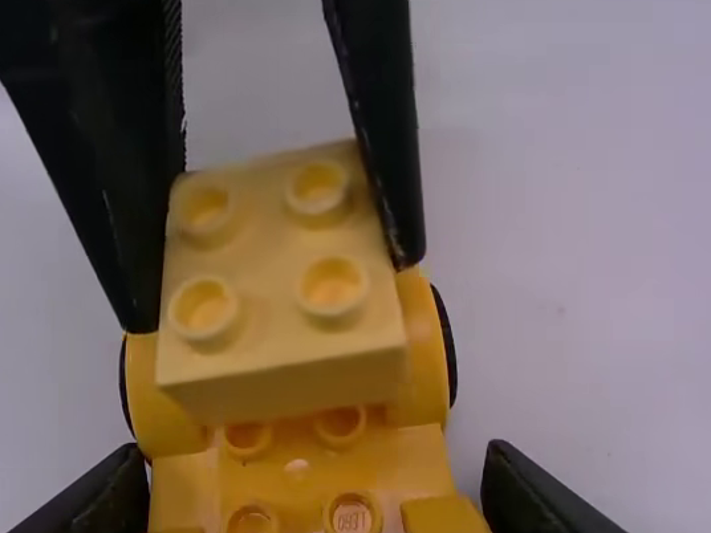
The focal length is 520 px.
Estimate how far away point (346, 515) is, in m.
0.081
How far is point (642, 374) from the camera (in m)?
0.113
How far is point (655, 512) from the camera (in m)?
0.097
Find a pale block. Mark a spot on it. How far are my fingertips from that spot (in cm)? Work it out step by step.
Where the fingertips would meet: at (318, 473), depth ≈ 9.5 cm
Pale block: at (275, 257), depth ≈ 7.7 cm
Forward = object depth - fingertip depth = 7.7 - 9.5 = -1.8 cm
Right of the fingertips ≈ -0.6 cm
Down from the fingertips ≈ -3.9 cm
Distance = √(forward² + right² + down²) = √((-1.8)² + (-0.6)² + (-3.9)²) = 4.3 cm
